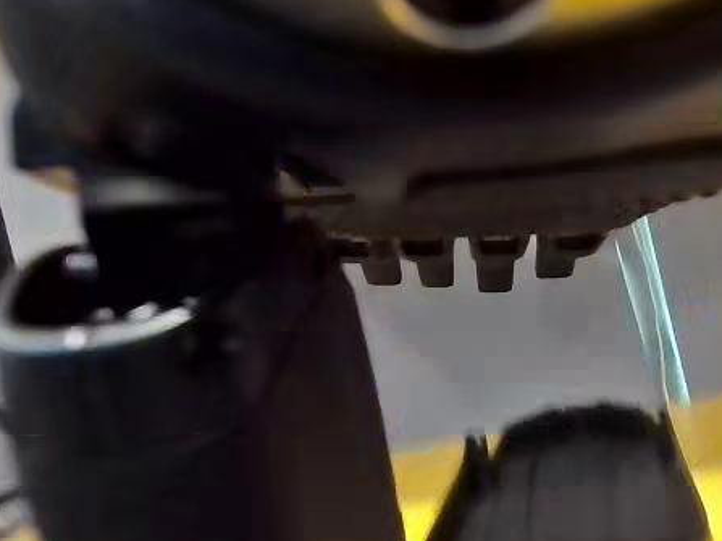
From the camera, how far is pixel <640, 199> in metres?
0.061

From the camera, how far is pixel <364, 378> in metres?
0.065

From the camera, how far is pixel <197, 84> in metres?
0.050

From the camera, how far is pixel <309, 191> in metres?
0.057

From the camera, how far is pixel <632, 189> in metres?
0.058

